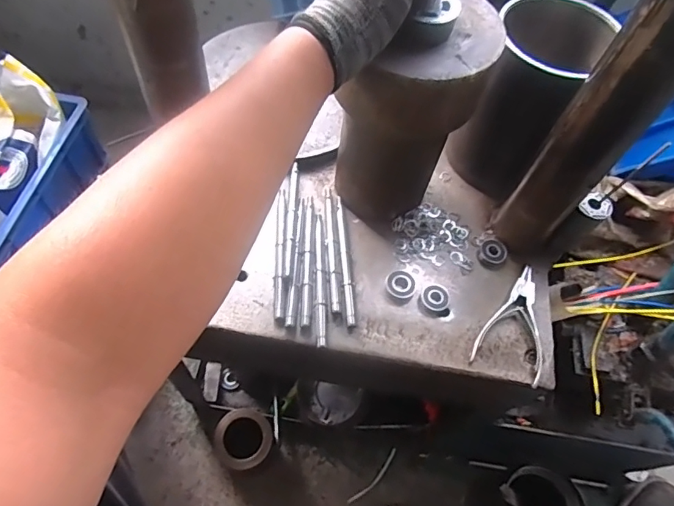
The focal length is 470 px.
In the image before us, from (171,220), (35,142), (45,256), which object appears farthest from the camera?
(35,142)

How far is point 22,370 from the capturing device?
18.7 cm

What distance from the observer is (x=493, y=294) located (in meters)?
0.53

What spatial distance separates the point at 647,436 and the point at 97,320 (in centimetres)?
71.2

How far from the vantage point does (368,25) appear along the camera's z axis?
0.33m

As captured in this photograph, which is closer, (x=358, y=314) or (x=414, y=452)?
(x=358, y=314)

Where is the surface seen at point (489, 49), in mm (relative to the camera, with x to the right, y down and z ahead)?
(128, -171, 405)

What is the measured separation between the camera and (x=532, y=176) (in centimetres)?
50.1

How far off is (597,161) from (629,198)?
301 millimetres

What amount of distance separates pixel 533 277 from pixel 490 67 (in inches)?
9.86

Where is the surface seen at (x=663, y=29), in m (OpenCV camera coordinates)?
(0.223, -0.153, 0.332)

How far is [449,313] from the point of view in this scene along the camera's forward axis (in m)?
0.52

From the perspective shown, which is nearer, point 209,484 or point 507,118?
point 507,118

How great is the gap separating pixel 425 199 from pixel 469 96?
0.19m

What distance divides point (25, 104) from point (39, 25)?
0.43 metres

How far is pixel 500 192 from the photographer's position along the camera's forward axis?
1.912 feet

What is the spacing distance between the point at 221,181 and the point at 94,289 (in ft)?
0.28

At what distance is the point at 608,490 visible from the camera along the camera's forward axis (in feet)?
2.81

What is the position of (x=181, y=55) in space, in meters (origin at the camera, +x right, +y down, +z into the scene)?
(-0.138, -0.176, 0.417)

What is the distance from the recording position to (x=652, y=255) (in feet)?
2.29

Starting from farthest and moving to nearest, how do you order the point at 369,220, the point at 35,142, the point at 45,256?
the point at 35,142 → the point at 369,220 → the point at 45,256

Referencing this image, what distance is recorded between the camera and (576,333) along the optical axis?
62.0 centimetres
